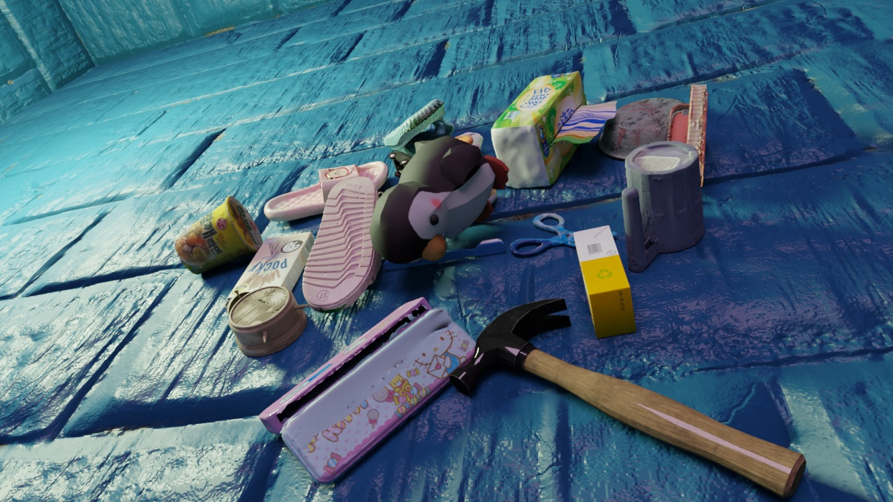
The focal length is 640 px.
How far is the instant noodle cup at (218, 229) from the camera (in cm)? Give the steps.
Endpoints: (184, 265), (250, 213)
Actual span: about 13.1 cm
Span in pixels = sqrt((250 - 184)^2 + (265 - 213)^2) = 84 px
Depth = focal length * actual span / span in pixels = 640 * 13.1 / 84 = 99.8 cm
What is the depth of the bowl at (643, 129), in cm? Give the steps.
Endpoints: (598, 144), (687, 105)
Actual span: about 14.8 cm
Span in pixels = sqrt((687 - 598)^2 + (144 - 105)^2) = 97 px
Depth = focal length * actual span / span in pixels = 640 * 14.8 / 97 = 97.6 cm
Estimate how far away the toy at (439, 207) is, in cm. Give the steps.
Endpoints: (472, 144), (393, 263)
Actual span: about 18.3 cm
Span in pixels = sqrt((472 - 393)^2 + (263 - 144)^2) = 143 px
Depth = focal length * actual span / span in pixels = 640 * 18.3 / 143 = 81.9 cm
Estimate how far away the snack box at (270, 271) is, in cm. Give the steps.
Endpoints: (227, 305), (311, 233)
Actual span: about 16.1 cm
Span in pixels = sqrt((311 - 227)^2 + (305 - 233)^2) = 111 px
Depth = focal length * actual span / span in pixels = 640 * 16.1 / 111 = 92.8 cm
